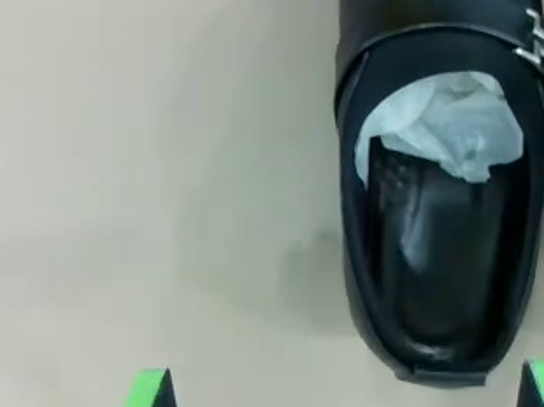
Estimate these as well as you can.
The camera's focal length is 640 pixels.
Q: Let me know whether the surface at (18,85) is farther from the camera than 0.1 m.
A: yes
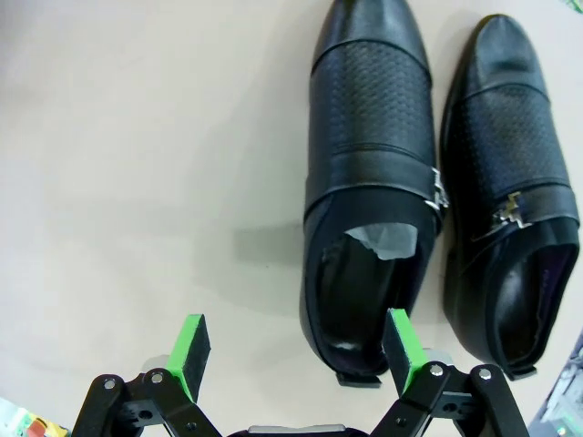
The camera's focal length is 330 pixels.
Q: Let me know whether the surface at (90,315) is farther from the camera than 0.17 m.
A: yes
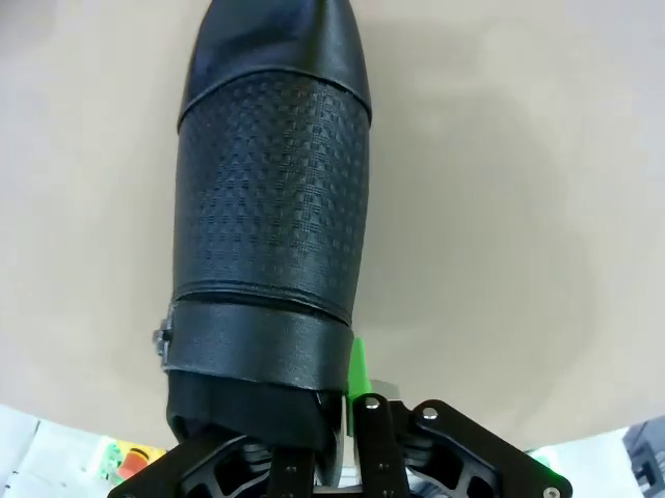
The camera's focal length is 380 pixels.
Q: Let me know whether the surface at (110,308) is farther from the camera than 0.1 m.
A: yes
